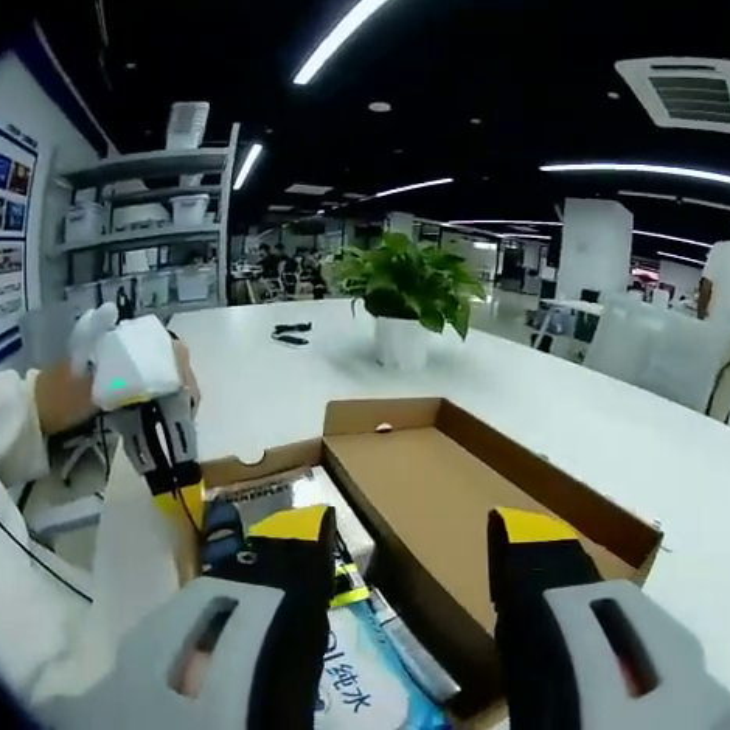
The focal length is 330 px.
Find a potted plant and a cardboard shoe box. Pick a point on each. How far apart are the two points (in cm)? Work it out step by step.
Potted plant: at (417, 288), depth ≈ 71.1 cm
Cardboard shoe box: at (417, 465), depth ≈ 31.0 cm
Difference in the image plane ≈ 26.8 cm
Depth difference = 71.1 - 31.0 = 40.1 cm
Distance = √(difference in the image plane² + depth difference²) = √(26.8² + 40.1²) = 48.2 cm
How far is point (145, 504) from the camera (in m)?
0.28
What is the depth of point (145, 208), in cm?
247.4
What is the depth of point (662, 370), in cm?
77.7
